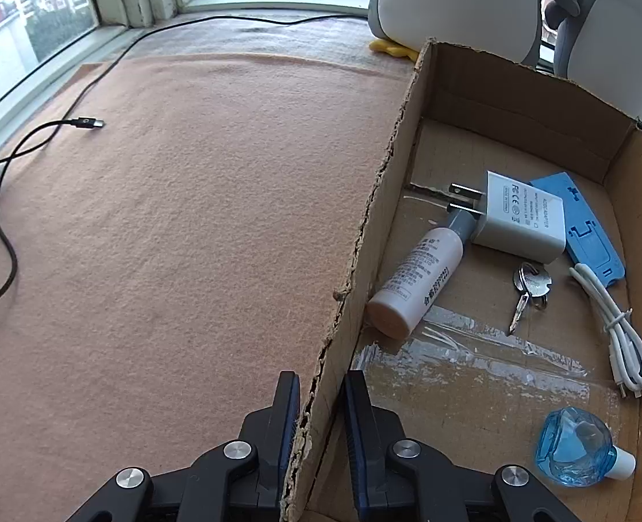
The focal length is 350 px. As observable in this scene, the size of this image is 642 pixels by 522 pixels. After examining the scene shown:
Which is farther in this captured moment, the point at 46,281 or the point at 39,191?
the point at 39,191

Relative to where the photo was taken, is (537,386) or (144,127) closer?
(537,386)

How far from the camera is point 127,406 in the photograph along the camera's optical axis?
12.5 centimetres

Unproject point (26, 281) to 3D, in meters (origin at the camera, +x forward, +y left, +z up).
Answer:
(0.158, 0.176, -0.008)

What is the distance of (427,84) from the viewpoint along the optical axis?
20.0 cm

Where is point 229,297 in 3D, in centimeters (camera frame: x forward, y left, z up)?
(15.5, 4.1, -1.6)

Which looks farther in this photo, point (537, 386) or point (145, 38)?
point (145, 38)

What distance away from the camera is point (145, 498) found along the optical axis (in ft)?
0.185

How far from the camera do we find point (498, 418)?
4.69 inches

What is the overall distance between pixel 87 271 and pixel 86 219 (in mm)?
41

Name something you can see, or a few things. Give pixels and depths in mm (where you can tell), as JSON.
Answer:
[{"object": "white bottle", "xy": [416, 276], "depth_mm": 132}, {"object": "coiled white cable", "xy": [615, 327]}, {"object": "blue card", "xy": [589, 235], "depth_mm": 165}, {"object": "white plug adapter", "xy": [521, 215], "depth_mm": 150}, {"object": "clear blue bottle", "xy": [575, 445]}]

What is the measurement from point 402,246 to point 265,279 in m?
0.066

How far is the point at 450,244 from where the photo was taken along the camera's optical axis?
0.146m

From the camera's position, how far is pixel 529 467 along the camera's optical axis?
106mm

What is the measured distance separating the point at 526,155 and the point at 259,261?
0.648 ft

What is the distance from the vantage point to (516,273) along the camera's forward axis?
0.517 feet

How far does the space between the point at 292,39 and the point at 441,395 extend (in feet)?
1.202

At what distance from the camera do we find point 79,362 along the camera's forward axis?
13.4 centimetres
